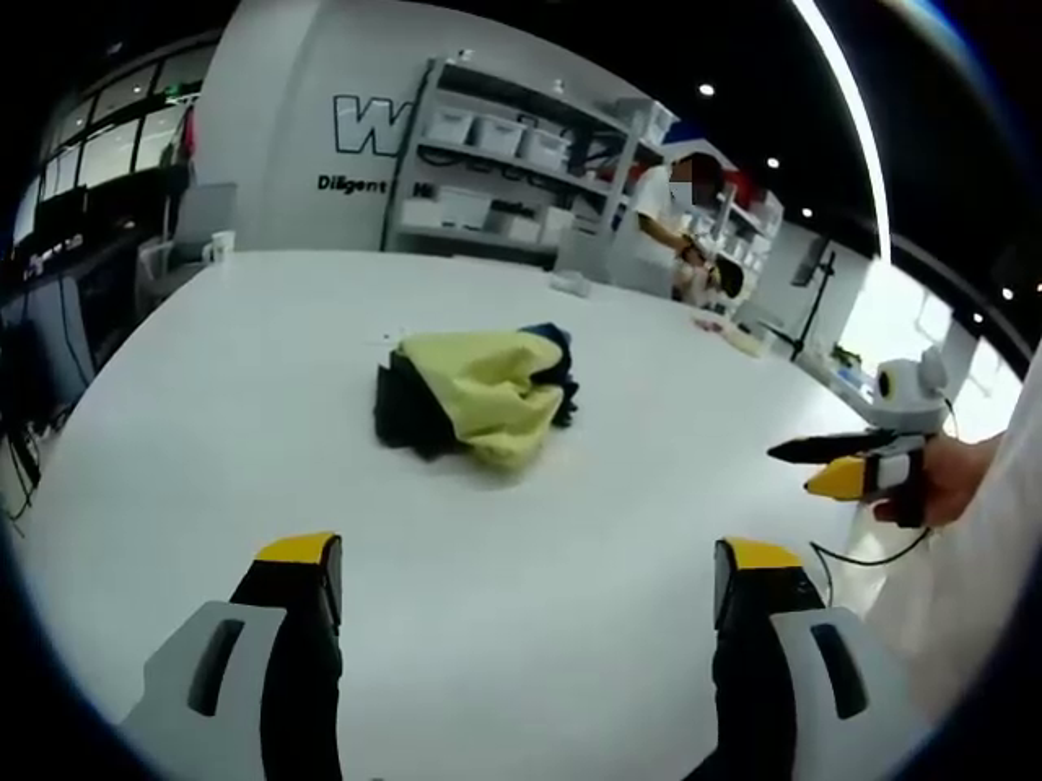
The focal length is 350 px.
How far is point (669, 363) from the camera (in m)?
0.733
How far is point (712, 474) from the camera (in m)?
0.401
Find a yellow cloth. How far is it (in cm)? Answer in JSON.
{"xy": [476, 373], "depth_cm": 30.4}
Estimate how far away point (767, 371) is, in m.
1.028
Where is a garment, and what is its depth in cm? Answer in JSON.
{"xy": [642, 264], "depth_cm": 151.5}
